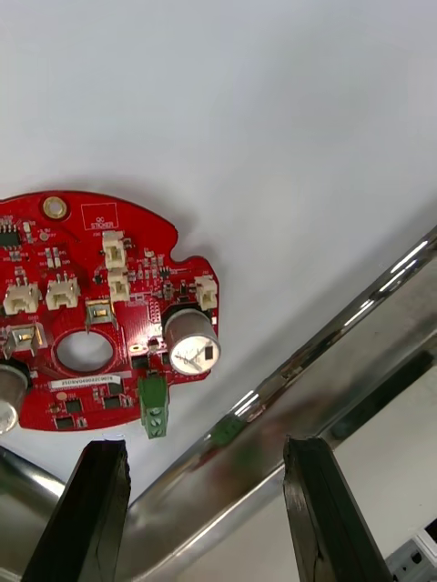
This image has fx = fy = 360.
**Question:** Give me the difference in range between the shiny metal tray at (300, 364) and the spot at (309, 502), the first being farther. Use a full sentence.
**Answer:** The depth of the shiny metal tray at (300, 364) minus the depth of the spot at (309, 502) comes out to 6.2cm.

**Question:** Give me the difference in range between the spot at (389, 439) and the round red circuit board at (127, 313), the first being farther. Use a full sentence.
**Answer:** The depth of the spot at (389, 439) minus the depth of the round red circuit board at (127, 313) comes out to 6.5cm.

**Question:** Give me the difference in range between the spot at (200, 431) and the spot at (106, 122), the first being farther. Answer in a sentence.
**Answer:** The depth of the spot at (200, 431) minus the depth of the spot at (106, 122) comes out to 4.2cm.

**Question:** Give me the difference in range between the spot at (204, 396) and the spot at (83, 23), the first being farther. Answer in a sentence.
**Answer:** The depth of the spot at (204, 396) minus the depth of the spot at (83, 23) comes out to 4.6cm.

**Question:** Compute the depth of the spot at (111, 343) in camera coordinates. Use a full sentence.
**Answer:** From where the picture was taken, the spot at (111, 343) is about 11.9cm away.

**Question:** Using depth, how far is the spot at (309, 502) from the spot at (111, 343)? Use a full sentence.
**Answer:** From the spot at (309, 502) to the spot at (111, 343) it is 7.4cm.

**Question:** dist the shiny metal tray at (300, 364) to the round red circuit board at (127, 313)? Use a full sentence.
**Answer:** The shiny metal tray at (300, 364) and the round red circuit board at (127, 313) sit about 7.1cm from each other.

